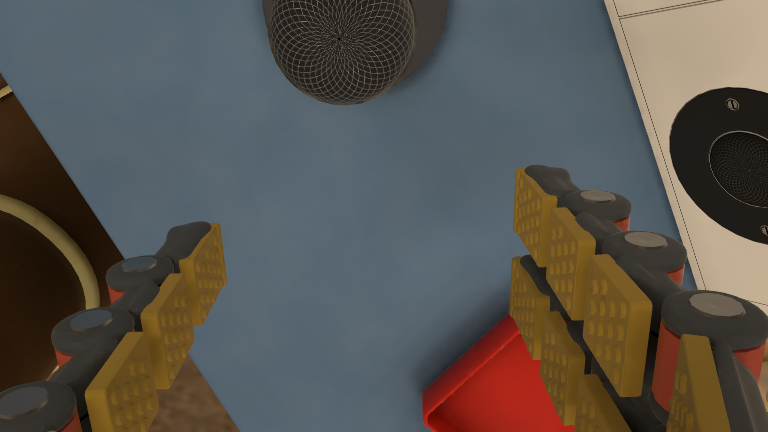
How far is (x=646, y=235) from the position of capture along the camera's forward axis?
4.97 inches

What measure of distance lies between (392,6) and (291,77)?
4.3 cm

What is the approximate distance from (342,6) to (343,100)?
3.5 centimetres

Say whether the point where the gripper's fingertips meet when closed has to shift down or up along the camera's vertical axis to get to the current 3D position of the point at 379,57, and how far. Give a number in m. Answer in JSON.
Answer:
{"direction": "up", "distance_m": 0.068}

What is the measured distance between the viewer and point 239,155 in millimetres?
431

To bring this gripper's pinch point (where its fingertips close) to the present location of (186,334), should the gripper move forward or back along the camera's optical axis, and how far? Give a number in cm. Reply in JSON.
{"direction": "back", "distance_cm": 1.8}

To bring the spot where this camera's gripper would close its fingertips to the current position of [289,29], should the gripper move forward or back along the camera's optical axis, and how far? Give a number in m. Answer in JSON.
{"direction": "forward", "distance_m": 0.051}

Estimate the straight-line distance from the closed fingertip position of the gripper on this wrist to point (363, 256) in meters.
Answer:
0.291

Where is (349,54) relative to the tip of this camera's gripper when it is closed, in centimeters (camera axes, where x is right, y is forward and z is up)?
(-0.7, 4.9, 6.8)

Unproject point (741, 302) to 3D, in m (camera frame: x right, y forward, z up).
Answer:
(0.055, 0.102, -0.013)

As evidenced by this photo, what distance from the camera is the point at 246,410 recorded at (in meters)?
0.504

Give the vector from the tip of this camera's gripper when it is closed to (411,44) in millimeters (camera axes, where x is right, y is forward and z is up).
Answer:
(14, 65, 75)

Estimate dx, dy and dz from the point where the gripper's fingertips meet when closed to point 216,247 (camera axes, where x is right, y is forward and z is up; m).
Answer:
(-0.041, 0.009, 0.006)

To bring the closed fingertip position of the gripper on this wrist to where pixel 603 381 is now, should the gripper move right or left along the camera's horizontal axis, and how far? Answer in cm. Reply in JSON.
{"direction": "right", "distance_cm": 4.8}

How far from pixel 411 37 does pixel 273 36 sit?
0.048 m

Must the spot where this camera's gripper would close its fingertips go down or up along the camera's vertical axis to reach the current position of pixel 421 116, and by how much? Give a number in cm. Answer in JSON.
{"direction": "up", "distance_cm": 7.9}

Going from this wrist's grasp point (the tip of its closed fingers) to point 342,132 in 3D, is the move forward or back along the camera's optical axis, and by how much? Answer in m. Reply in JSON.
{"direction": "forward", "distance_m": 0.258}

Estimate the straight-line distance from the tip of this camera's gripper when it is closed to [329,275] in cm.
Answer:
29.9

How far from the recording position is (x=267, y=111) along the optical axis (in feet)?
1.380

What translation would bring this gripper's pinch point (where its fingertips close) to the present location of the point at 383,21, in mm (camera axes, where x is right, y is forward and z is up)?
(4, 49, 79)
